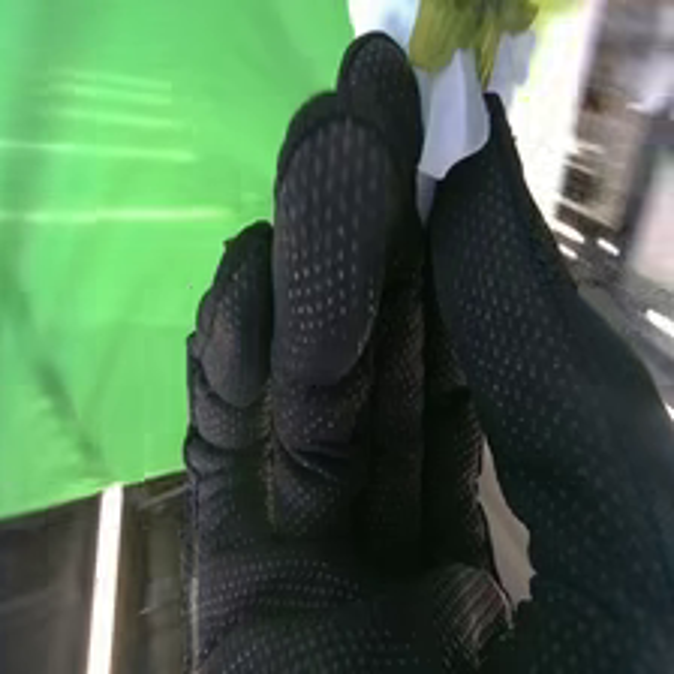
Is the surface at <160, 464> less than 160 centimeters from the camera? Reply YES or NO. YES
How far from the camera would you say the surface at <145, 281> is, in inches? 36.9 inches
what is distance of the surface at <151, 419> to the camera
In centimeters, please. 101.9 centimeters
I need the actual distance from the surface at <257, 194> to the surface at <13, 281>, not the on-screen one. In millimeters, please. 599 millimeters
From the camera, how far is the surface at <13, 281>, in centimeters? 79.1 centimeters
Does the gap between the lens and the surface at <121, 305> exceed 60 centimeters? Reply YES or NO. YES
